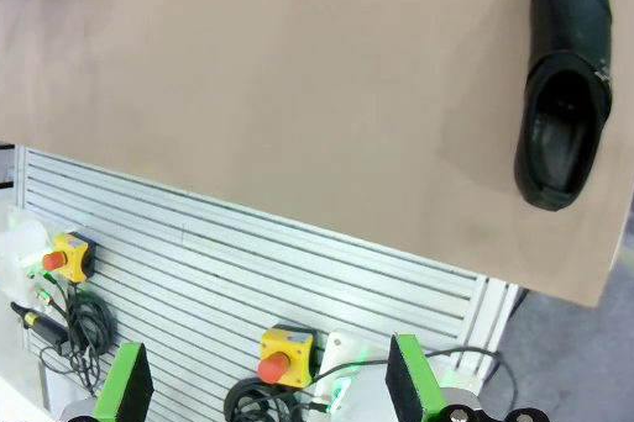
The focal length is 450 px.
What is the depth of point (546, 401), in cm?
116.6
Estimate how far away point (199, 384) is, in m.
0.820
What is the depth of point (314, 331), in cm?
68.0
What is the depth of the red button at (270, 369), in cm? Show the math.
Physical size ≈ 4.8 cm
Edge pixels: (261, 379), (284, 355)
Size in the image = √((284 - 261)² + (379 - 355)²) = 33 px
Depth = focal length × physical size / size in the image = 450 × 4.8 / 33 = 65.5 cm
